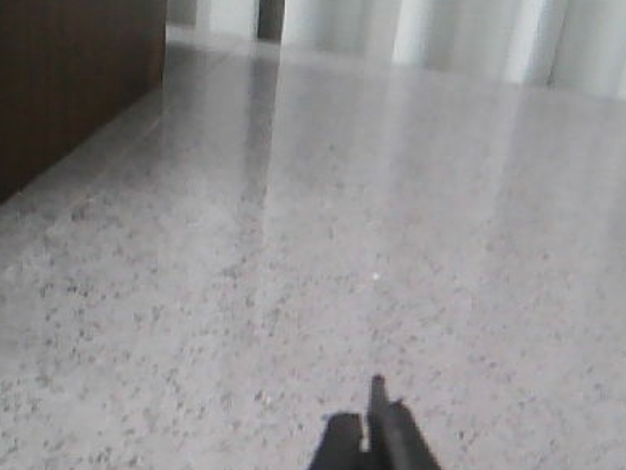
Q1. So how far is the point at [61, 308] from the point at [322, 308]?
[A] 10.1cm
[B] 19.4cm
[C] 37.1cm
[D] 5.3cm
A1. A

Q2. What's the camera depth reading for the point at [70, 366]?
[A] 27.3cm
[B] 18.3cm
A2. A

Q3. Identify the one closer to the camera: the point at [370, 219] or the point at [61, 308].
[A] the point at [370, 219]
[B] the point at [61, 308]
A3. B

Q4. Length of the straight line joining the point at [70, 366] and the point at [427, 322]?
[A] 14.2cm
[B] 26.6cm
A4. A

